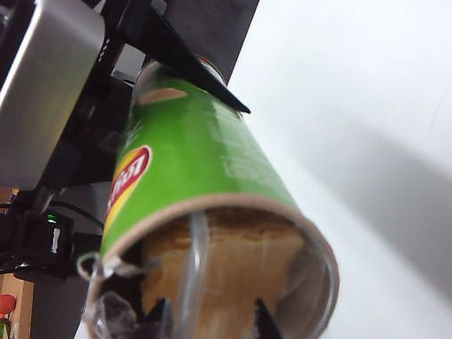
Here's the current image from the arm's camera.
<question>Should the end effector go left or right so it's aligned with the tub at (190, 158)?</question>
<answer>left</answer>
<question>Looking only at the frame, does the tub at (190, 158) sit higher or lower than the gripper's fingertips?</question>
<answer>higher</answer>
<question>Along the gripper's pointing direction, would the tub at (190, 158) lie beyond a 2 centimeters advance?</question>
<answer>yep</answer>
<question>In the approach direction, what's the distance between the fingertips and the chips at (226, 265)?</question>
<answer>1.8 centimeters</answer>
